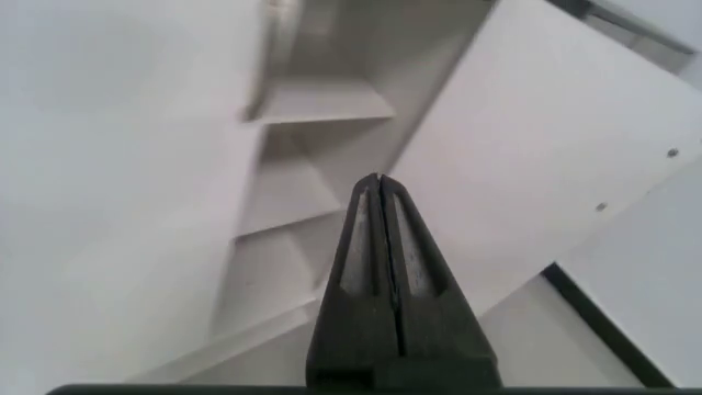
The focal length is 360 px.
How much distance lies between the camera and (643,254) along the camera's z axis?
1.062 meters

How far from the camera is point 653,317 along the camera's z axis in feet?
3.562

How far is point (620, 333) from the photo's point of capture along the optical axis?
115.5 cm

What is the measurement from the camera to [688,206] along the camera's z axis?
3.069 ft

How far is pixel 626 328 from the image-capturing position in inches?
45.18

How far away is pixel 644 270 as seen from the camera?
1.074 metres
